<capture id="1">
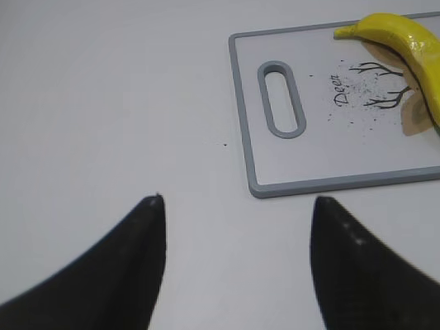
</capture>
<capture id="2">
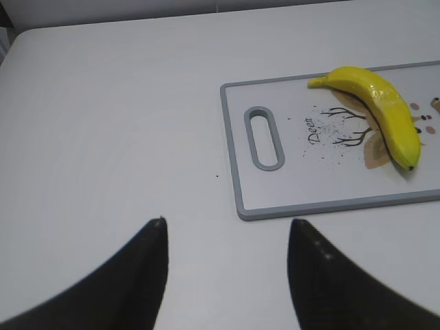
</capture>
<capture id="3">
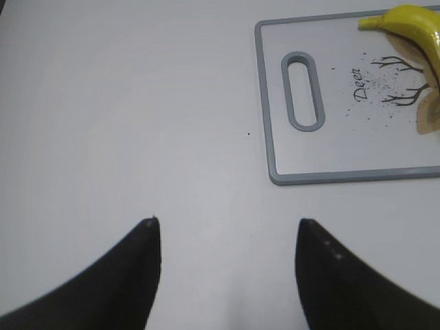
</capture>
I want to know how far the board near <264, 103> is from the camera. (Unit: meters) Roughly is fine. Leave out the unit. 0.40
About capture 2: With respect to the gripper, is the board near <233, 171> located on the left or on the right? right
